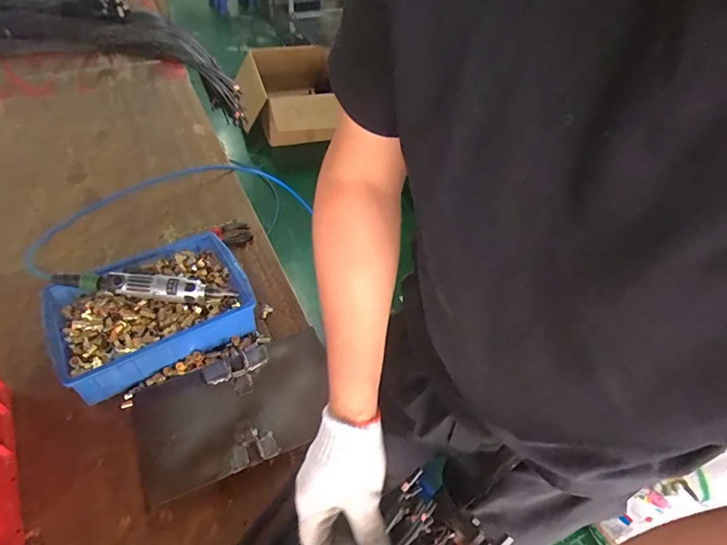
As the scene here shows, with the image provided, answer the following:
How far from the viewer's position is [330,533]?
0.401 m

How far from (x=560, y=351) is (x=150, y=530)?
51.9 cm

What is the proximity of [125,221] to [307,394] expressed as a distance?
542 millimetres

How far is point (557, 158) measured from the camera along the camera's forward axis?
0.814ft

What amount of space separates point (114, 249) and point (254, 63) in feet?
6.942

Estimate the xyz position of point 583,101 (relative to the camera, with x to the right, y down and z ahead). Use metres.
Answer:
(0.109, -0.086, 0.228)

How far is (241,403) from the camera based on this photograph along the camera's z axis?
2.049 ft

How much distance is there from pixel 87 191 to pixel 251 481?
0.822m

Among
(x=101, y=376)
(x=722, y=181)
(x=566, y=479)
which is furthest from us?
(x=101, y=376)

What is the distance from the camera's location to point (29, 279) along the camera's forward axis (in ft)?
2.345

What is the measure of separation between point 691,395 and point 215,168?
100.7 cm

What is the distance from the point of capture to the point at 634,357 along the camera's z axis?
0.850 ft

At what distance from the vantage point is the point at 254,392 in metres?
0.636

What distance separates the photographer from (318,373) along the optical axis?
0.653 m

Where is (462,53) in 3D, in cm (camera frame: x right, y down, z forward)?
(5.7, -13.0, 26.1)

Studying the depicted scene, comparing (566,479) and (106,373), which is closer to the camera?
(566,479)

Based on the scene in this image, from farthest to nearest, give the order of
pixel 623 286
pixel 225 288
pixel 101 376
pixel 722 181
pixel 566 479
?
pixel 225 288 > pixel 101 376 > pixel 566 479 > pixel 623 286 > pixel 722 181

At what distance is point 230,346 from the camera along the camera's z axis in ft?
2.278

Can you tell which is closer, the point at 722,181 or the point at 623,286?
the point at 722,181

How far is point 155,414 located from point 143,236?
1.289 ft

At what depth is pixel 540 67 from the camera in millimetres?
236

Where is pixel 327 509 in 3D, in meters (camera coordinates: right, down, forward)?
(-0.035, 0.218, 0.392)

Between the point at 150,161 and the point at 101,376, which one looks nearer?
the point at 101,376
